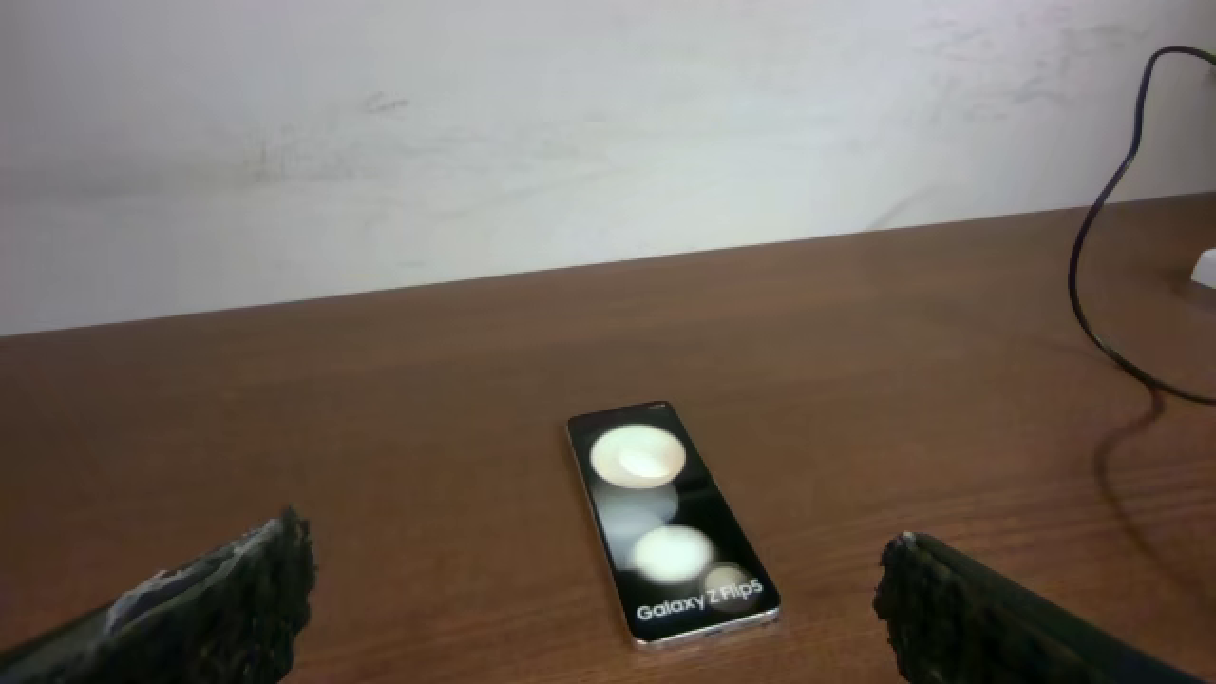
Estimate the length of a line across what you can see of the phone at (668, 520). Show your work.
Real size ≈ 7.0 cm
Opposite edges: (600, 541), (724, 503)
Size in the image = sqrt((724 - 600)^2 + (541 - 503)^2) = 130 px
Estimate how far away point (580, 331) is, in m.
0.516
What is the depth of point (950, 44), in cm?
60.0
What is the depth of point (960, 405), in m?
0.406
